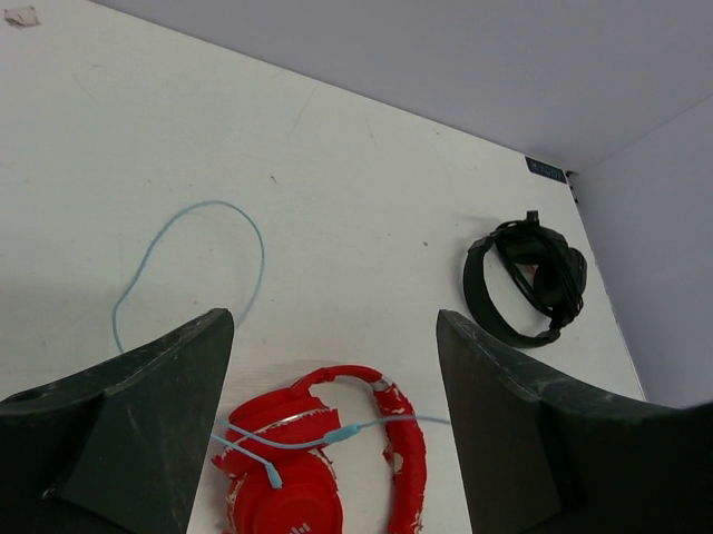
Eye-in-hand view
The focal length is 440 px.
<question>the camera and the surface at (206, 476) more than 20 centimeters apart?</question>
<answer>yes</answer>
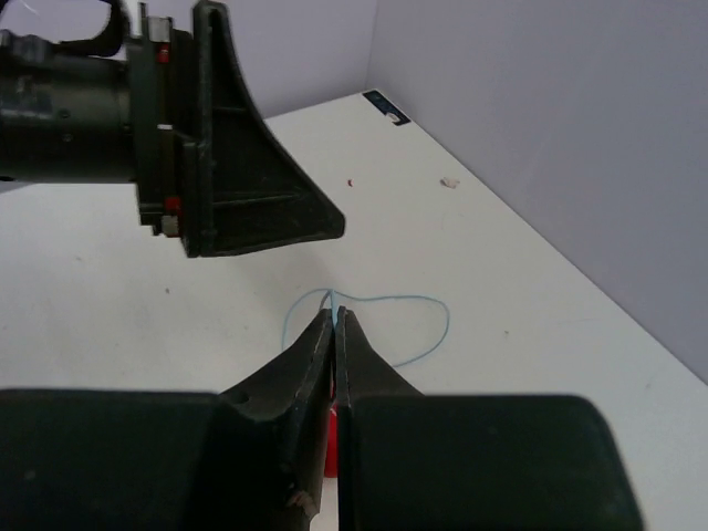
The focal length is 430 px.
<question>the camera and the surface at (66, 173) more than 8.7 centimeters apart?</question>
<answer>yes</answer>
